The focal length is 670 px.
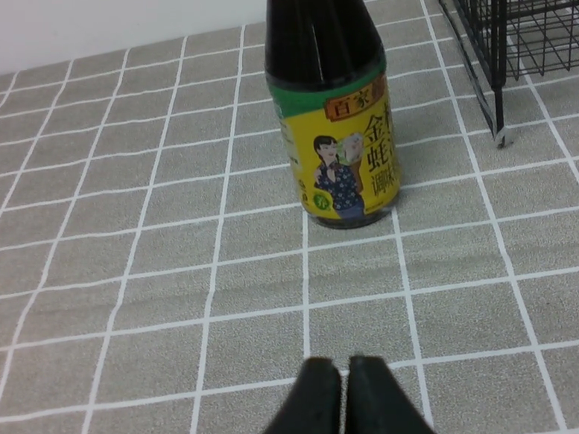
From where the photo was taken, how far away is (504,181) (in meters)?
0.351

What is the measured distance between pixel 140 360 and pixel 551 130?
254 millimetres

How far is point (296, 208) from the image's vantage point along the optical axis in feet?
1.213

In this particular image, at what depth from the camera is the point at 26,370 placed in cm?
31.9

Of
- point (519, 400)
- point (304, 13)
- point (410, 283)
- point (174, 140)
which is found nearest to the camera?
point (519, 400)

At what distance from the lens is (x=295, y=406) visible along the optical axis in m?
0.094

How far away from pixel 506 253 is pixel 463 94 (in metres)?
0.145

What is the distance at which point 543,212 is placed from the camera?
32.7 cm

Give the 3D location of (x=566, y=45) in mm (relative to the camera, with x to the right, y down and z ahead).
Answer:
(182, -113, 439)

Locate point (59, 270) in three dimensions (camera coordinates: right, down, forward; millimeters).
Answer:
(-123, 29, 370)

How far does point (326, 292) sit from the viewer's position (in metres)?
0.317

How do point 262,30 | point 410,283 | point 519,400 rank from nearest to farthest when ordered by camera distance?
point 519,400 < point 410,283 < point 262,30

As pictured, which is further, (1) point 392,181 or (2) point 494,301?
(1) point 392,181

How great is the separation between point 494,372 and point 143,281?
0.181 metres

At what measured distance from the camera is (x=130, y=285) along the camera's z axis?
349mm

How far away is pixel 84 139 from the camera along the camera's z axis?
474 millimetres

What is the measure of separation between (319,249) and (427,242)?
55 mm

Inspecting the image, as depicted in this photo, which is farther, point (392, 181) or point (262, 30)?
point (262, 30)

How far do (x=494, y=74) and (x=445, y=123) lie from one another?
2.35 inches

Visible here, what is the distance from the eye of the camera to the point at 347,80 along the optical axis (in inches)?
11.50

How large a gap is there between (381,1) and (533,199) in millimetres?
272

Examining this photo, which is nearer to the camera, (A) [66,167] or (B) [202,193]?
(B) [202,193]

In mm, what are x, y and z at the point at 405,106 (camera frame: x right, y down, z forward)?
(73, -71, 427)
